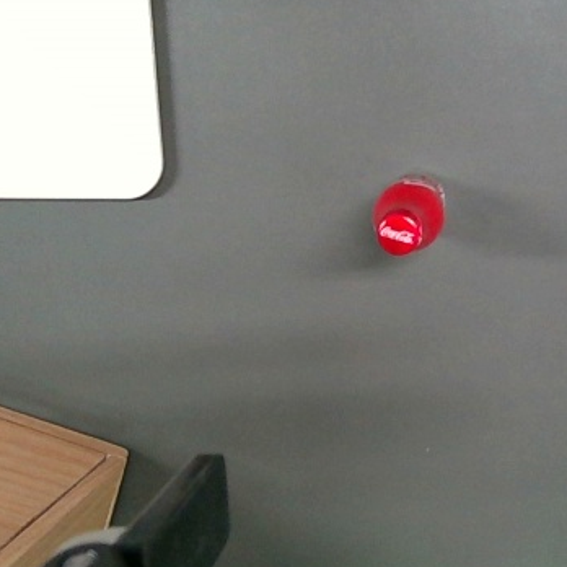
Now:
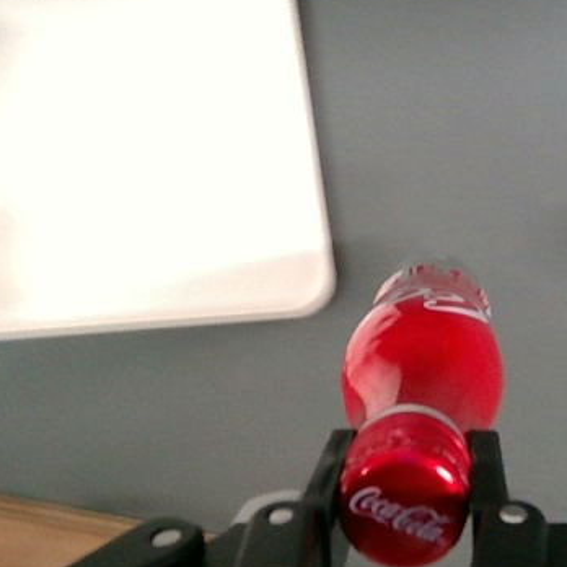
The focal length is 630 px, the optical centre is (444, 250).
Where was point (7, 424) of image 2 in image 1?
out of view
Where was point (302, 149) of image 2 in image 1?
[146, 55]
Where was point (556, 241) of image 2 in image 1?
[355, 155]
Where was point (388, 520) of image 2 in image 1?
moved
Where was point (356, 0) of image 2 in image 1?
out of view
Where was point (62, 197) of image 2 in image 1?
out of view
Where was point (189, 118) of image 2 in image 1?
[59, 23]
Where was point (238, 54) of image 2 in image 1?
out of view
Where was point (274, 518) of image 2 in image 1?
on the gripper
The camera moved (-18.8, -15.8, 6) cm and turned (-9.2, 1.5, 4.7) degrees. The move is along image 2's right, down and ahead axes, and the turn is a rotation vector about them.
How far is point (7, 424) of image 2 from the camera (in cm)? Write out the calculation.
Same point in image 1: out of view, so can't triangulate
Depth ≈ 50.7 cm
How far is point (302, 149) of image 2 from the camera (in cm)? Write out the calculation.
Same point in image 1: (146, 55)
Lens distortion: small
Without the rotation = (146, 55) rotated by (9.2, -1.5, -4.7) degrees = (85, -38)
Parallax in x = 85 − 302 = -217 px
Pixels from centre = 85 − 444 = -359 px
Depth = (focal length × move right − pixels from centre × move ahead) / parallax = (630 × (-18.8) − (-359) × 6) / (-217) = (-11844 − (-2154)) / (-217) = -9690 / (-217) = 44.7 cm
